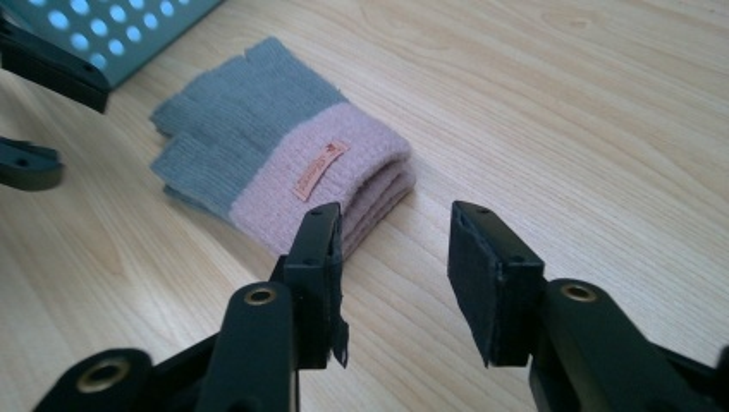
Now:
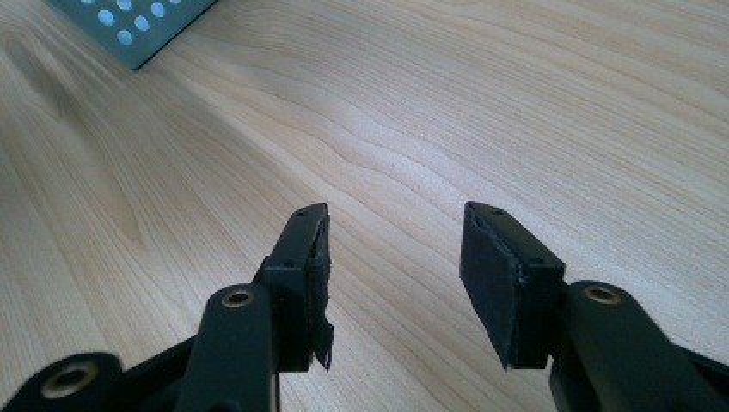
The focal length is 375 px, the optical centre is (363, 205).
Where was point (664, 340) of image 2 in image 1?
on the gripper
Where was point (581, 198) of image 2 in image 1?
[545, 237]
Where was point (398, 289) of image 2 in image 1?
[386, 322]
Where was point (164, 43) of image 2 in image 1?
[138, 66]
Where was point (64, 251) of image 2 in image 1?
[37, 286]
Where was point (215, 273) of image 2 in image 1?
[206, 308]
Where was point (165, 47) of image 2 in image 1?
[140, 70]
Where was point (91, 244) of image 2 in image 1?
[69, 279]
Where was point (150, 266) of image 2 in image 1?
[136, 302]
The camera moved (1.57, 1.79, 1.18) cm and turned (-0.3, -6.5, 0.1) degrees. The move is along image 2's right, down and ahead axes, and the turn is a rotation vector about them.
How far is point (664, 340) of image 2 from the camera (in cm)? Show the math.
In image 1: it moves with the camera, so can't triangulate
Depth by eye ≈ 5.6 cm
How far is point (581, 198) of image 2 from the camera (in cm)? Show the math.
In image 1: (545, 237)
Lens distortion: small
Corrected for the turn = (545, 237) rotated by (0.3, 6.5, -0.1) degrees = (601, 237)
Shift in y = 237 - 198 = 39 px
Pixels from centre = 237 - 205 = 32 px
Depth = (focal length × move down - pixels from centre × move ahead) / shift = (375 × 1.79 - 32 × 1.18) / 39 = (671.25 - 37.76) / 39 = 633.49 / 39 = 16.2 cm
